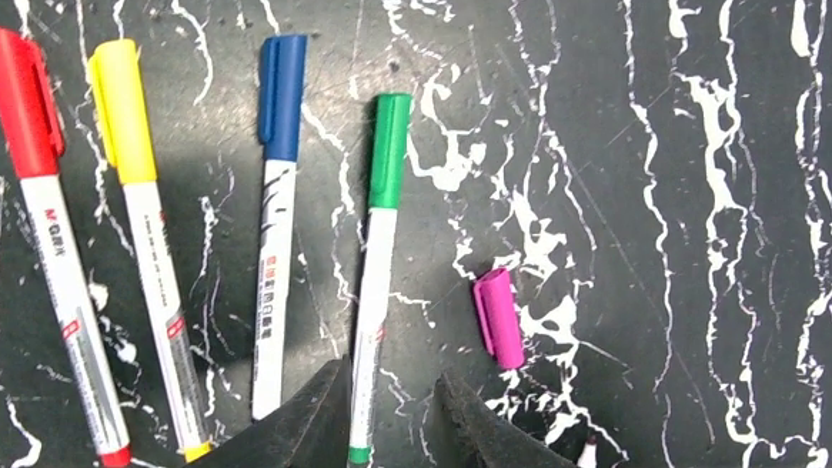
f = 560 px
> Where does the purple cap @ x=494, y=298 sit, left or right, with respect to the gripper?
To bring the tool in line with the purple cap @ x=494, y=298, nudge it right.
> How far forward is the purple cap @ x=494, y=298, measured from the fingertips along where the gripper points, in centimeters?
The fingertips would draw even with the purple cap @ x=494, y=298 after a forward move of 6cm.
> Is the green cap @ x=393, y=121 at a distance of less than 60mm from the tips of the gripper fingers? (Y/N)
N
